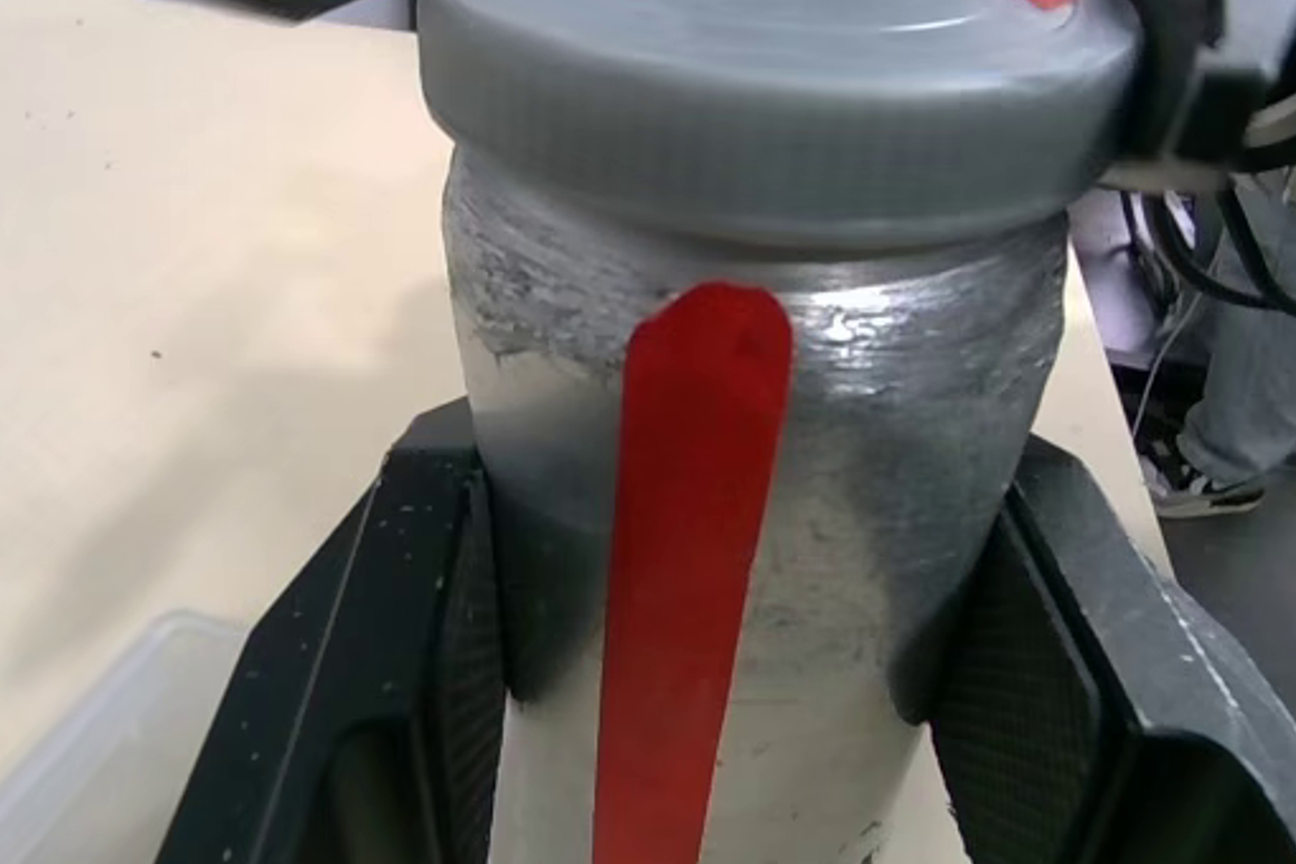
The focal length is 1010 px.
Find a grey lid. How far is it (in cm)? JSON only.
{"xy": [801, 110], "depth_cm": 5.3}
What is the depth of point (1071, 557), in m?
0.07
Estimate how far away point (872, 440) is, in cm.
6.1
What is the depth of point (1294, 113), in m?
0.26
